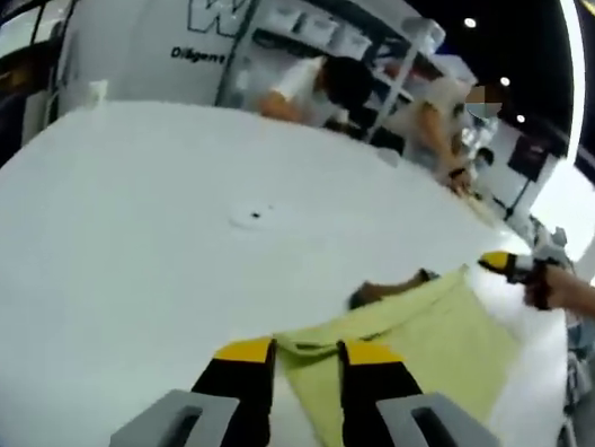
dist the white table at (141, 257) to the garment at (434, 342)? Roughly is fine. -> Straight line: 32cm.
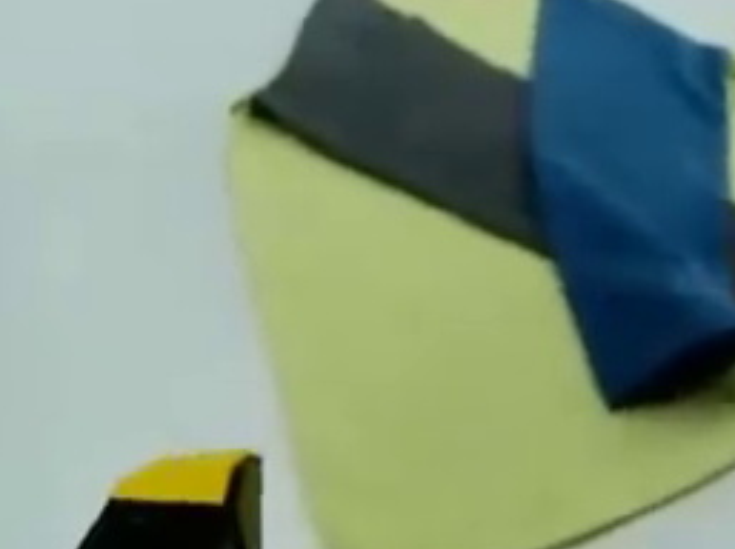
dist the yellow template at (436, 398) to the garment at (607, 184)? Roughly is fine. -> Straight line: 14cm.
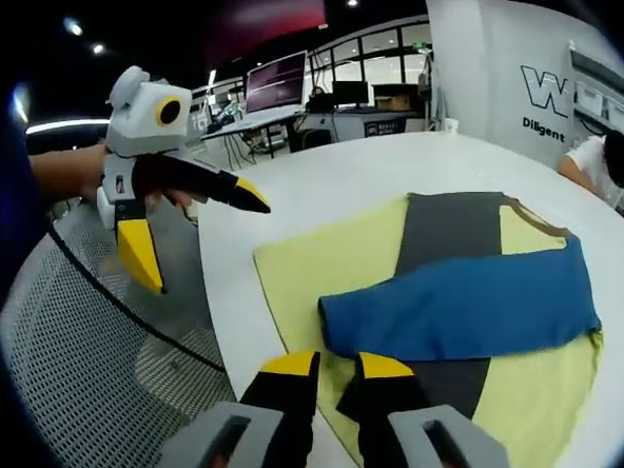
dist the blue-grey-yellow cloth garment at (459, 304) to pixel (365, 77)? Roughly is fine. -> Straight line: 474cm.
